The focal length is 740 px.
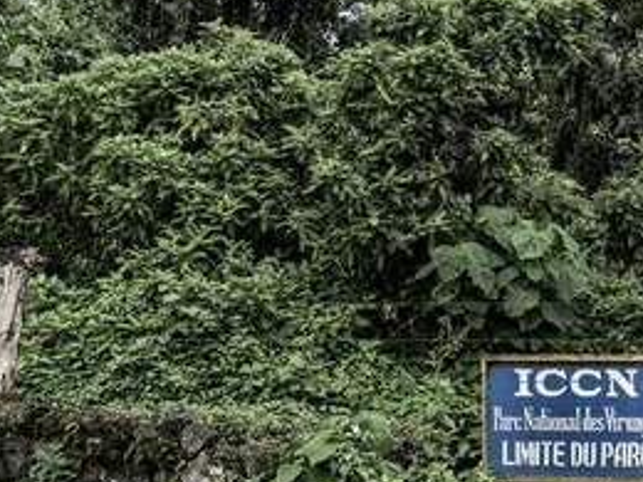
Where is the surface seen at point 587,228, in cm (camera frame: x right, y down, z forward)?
(246, -12, 674)

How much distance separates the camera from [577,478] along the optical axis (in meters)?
3.81

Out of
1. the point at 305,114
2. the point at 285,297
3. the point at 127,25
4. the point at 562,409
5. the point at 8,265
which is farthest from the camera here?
the point at 127,25

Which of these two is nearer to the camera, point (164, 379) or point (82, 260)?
point (164, 379)

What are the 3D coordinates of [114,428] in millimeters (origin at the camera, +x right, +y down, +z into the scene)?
(-1168, 1042, 4536)

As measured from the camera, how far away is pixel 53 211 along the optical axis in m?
7.74

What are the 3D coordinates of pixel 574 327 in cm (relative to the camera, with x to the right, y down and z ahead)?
(184, 61, 540)

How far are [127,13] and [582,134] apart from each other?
9332 millimetres

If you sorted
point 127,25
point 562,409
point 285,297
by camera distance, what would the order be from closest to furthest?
point 562,409, point 285,297, point 127,25

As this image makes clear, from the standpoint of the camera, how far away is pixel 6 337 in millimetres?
5232

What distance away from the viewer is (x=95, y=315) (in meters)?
6.29

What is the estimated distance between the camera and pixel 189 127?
7465mm

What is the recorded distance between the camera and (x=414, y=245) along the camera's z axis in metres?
5.79

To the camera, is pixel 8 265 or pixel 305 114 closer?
pixel 8 265

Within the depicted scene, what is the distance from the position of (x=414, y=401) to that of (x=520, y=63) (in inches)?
115

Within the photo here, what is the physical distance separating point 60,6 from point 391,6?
7.97m

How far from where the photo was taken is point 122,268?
22.3 ft

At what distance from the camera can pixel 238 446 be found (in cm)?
432

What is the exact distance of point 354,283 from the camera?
6260 millimetres

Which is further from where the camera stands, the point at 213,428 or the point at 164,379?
the point at 164,379

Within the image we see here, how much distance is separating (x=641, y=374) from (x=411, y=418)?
1.46 metres

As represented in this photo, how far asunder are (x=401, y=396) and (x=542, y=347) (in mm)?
1051

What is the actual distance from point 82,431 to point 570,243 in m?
3.42
